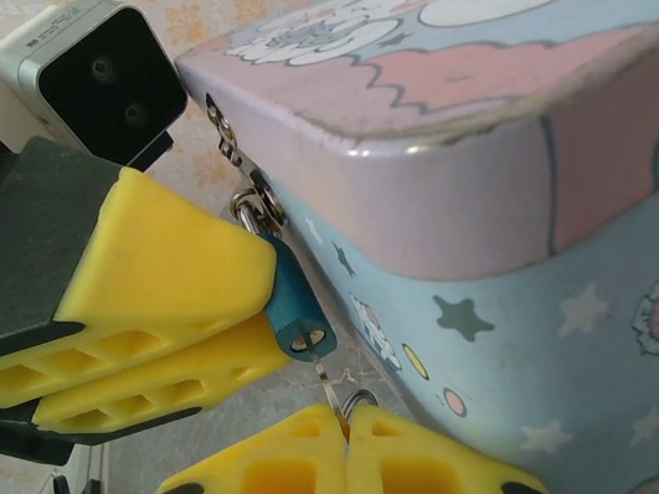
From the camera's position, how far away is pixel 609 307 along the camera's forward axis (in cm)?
6.1

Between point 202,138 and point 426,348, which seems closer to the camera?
point 426,348

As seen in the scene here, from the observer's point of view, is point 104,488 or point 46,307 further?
point 104,488

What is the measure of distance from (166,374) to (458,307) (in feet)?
0.251

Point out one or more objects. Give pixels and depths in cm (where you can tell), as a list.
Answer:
- tin [506, 202]: 4.9 cm
- padlock [293, 303]: 10.3 cm
- thin key [324, 376]

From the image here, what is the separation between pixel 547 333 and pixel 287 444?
0.042 meters

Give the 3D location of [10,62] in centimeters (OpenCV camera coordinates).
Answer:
(-9.5, -5.5, 14.7)

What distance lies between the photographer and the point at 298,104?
0.223ft

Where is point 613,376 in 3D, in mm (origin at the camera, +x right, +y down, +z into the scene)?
(41, 19, 68)

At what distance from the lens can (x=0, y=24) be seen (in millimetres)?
572

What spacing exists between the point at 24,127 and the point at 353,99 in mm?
136

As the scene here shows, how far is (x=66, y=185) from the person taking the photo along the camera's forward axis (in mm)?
104

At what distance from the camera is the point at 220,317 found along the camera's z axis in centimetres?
9.7

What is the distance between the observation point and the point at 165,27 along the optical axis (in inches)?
25.04

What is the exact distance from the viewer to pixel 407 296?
0.219ft

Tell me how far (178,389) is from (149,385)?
11 millimetres

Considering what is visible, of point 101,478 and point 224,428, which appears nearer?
point 224,428

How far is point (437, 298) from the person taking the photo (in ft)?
0.202
